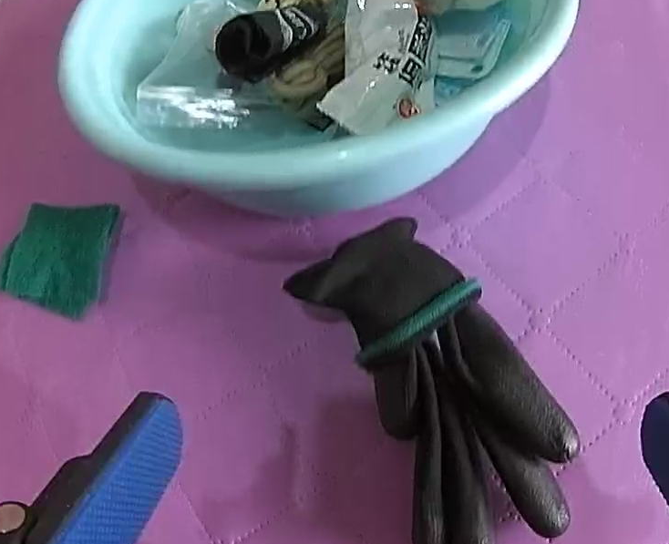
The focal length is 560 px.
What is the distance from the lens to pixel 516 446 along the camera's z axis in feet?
0.649

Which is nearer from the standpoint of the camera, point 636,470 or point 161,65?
point 636,470

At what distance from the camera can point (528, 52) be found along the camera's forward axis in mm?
200

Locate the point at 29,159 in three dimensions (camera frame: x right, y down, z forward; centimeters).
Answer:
(-22.2, -7.5, 35.5)

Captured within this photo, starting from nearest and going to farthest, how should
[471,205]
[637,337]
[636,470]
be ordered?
[636,470]
[637,337]
[471,205]

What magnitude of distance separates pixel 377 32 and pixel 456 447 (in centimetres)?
21.7

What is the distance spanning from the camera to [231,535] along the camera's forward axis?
9.13 inches

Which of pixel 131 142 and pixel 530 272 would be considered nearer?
pixel 131 142

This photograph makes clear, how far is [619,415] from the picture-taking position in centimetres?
21.7

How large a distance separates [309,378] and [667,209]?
0.663 ft

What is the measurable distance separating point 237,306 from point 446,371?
117mm

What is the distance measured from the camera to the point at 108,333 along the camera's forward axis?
288 mm

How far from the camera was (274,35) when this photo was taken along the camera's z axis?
257 mm

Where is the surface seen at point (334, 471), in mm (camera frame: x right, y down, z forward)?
(-2, 88, 237)

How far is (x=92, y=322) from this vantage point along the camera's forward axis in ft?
0.960

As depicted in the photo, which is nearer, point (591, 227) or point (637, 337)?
point (637, 337)

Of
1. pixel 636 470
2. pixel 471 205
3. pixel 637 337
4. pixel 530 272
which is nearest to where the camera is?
pixel 636 470

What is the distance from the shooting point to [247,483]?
0.792 feet

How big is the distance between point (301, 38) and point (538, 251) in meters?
0.170

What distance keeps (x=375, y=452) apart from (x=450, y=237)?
11.2cm

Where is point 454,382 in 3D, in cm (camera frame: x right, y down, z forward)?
(4.6, 4.3, 21.1)

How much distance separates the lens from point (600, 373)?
227 millimetres

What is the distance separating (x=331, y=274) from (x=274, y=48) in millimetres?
121
